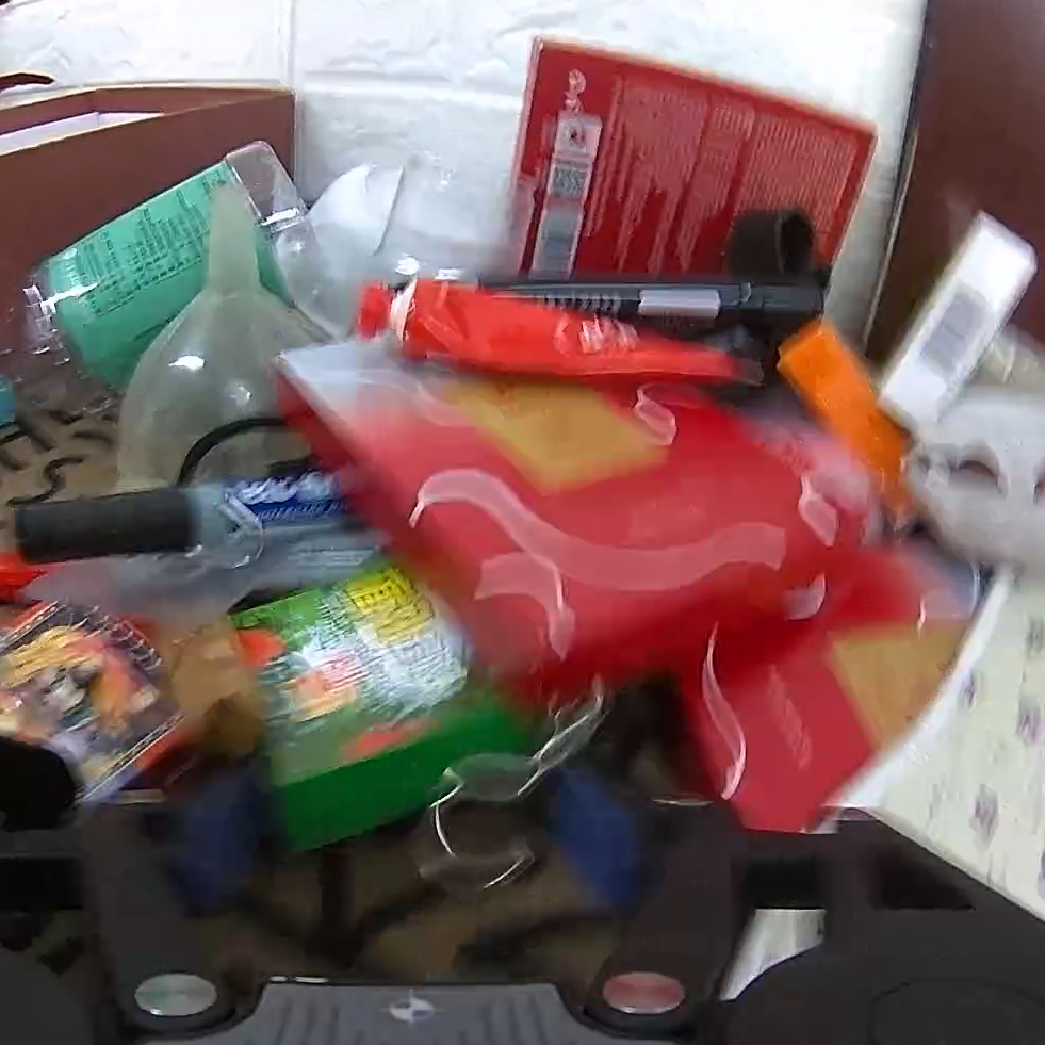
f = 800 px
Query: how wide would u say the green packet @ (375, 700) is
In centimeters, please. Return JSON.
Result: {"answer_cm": 4.2}
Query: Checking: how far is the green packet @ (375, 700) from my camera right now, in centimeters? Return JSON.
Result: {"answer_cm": 15.3}
